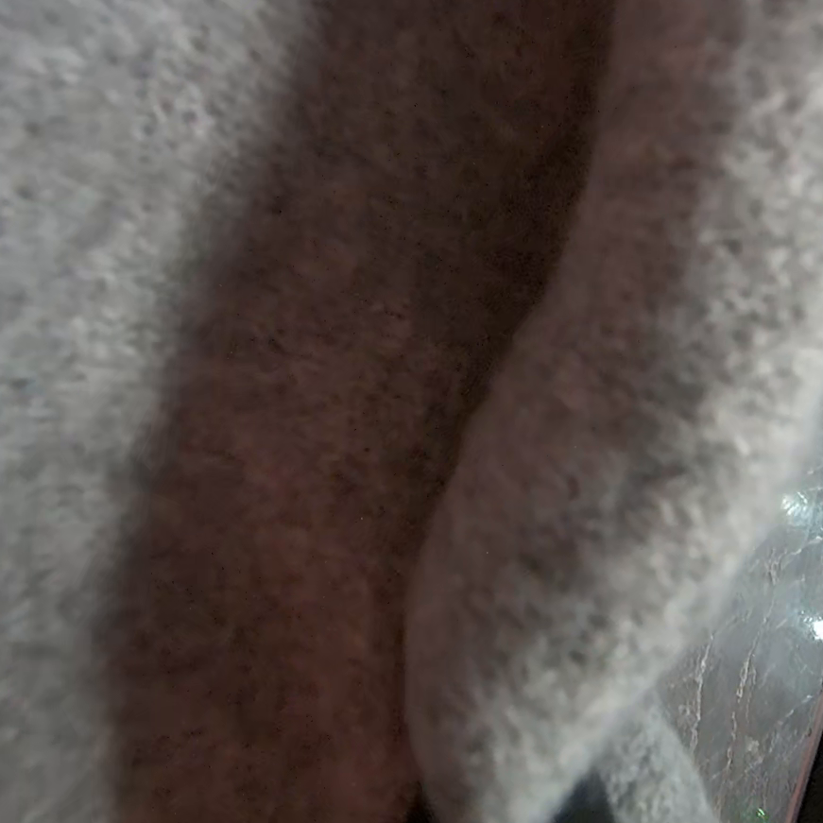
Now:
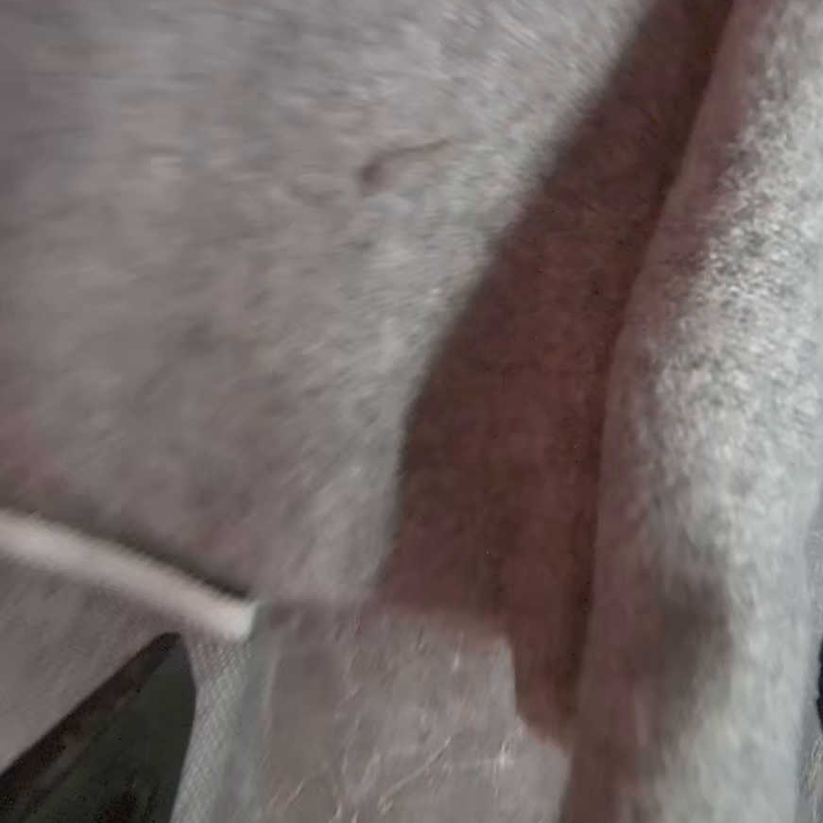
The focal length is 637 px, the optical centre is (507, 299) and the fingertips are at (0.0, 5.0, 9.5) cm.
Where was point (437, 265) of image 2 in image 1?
[0, 567]
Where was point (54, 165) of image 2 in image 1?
out of view
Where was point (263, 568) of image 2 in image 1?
out of view
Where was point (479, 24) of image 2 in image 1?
out of view
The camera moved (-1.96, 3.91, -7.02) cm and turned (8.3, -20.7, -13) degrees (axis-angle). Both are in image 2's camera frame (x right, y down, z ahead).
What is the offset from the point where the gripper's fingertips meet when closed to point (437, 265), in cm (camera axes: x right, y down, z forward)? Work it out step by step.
In image 1: (0, 567)
Lens distortion: small
Corrected for the turn = (0, 567) rotated by (-8.3, 20.7, 13) degrees = (239, 533)
Parallax in y = 533 - 265 = 268 px
Pixels from centre = 533 - 299 = 234 px
Depth = (focal length · move down - pixels from centre · move ahead) / parallax = (637 · 3.91 - 234 · (-7.02)) / 268 = (2490.67 - (-1642.68)) / 268 = 4133.35 / 268 = 15.4 cm
Right of the camera = (x - centre x) · depth / focal length = (437 - 507) · 15.4 / 637 = -1.7 cm
Down from the camera = (y - centre y) · depth / focal length = (265 - 299) · 15.4 / 637 = -0.8 cm
From the fingertips = (right, down, depth) - fingertips = (-1.7, -0.8, 15.4) - (0.0, 5.0, 9.5) = (-1.7, -5.8, 5.9) cm
Between the fingers? no
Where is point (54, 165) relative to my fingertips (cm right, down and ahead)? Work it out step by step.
In image 1: out of view, so can't triangulate
Depth ≈ 13.7 cm
Right of the camera ≈ -9.8 cm
Down from the camera ≈ -2.7 cm
From the fingertips = (right, down, depth) - fingertips = (-9.8, -2.7, 13.7) - (0.0, 5.0, 9.5) = (-9.8, -7.7, 4.2) cm
Between the fingers? no
